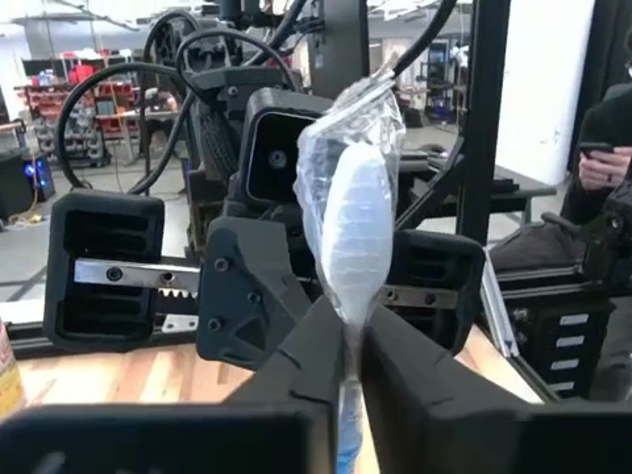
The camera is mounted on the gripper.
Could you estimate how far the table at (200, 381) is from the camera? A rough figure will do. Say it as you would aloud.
sixty-four centimetres
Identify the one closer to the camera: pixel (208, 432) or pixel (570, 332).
pixel (208, 432)
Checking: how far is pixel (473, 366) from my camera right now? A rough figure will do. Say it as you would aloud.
sixty-four centimetres
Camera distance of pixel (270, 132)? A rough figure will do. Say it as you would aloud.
twenty-one centimetres
